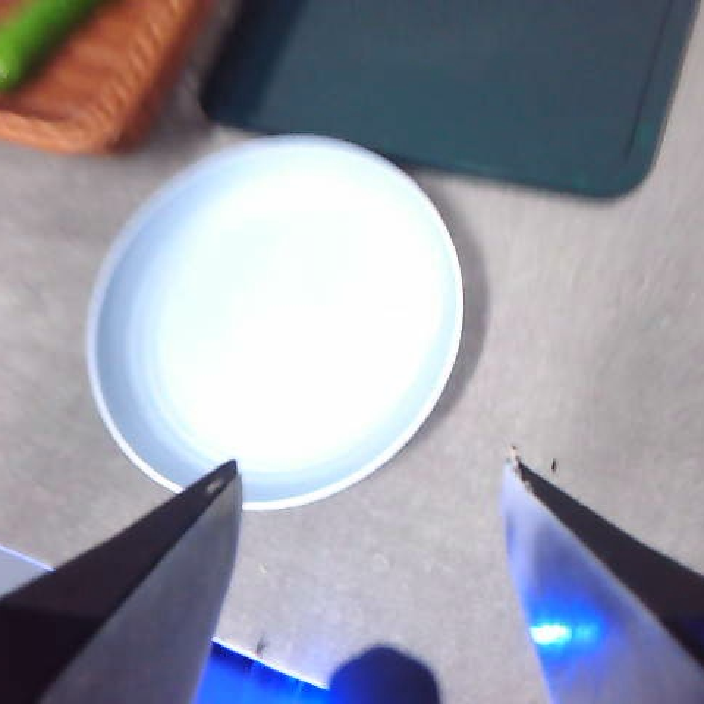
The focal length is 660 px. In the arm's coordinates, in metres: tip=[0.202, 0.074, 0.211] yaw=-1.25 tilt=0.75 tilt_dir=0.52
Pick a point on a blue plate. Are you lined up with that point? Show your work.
Blue plate: at (276, 314)
Where the gripper would land, going straight down: (447, 562)
Offset right in the image ≈ -0.089 m
Offset up in the image ≈ 0.130 m
Image right, in the arm's axes = (cos(yaw), sin(yaw)) = (cos(-1.25), sin(-1.25)) = (0.315, -0.949)
Image up, in the arm's axes = (-sin(yaw), cos(yaw)) = (0.949, 0.315)
Move = offset right · image right + offset up · image up = -0.089 · (0.315, -0.949) + 0.130 · (0.949, 0.315) = (0.095, 0.125) m
Target = tip + move = (0.202, 0.074) + (0.095, 0.125) = (0.297, 0.199) m
Length of the move = √(0.095² + 0.125²) = 0.157 m
Lined up (within 0.02 m)? 0.157 ≥ 0.02, so no
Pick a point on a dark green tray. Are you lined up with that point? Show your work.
Dark green tray: at (478, 81)
Where the gripper would land, going straight down: (447, 562)
Offset right in the image ≈ 0.027 m
Offset up in the image ≈ 0.258 m
Image right, in the arm's axes = (cos(yaw), sin(yaw)) = (cos(-1.25), sin(-1.25)) = (0.315, -0.949)
Image up, in the arm's axes = (-sin(yaw), cos(yaw)) = (0.949, 0.315)
Move = offset right · image right + offset up · image up = 0.027 · (0.315, -0.949) + 0.258 · (0.949, 0.315) = (0.253, 0.056) m
Target = tip + move = (0.202, 0.074) + (0.253, 0.056) = (0.455, 0.130) m
Length of the move = √(0.253² + 0.056²) = 0.259 m
Lined up (within 0.02 m)? 0.259 ≥ 0.02, so no
